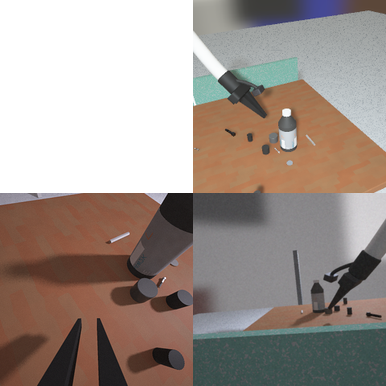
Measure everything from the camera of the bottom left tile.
Where does the coin at column 174, row 263 sit relative to the end effector, in its frame, along all three axes?
[A] 19 centimeters right / 5 centimeters down / 14 centimeters forward [B] 19 centimeters left / 5 centimeters down / 14 centimeters forward [C] 19 centimeters left / 5 centimeters up / 14 centimeters forward [D] 19 centimeters right / 5 centimeters up / 14 centimeters forward
-> [D]
How far must the fingertips go to be at the bottle?
[A] 14 centimeters [B] 20 centimeters [C] 9 centimeters
-> [A]
Which is closest to the gripper fingers — the driver bit or the cylinder?
[A] the driver bit [B] the cylinder
-> [B]
Question for the scene: gripper goes 13 centimeters ahead in its facing direction — is the bolt still beyond it?
[A] No [B] Yes
-> [A]
left or right of the gripper, the bolt?
[A] right [B] left
-> [A]
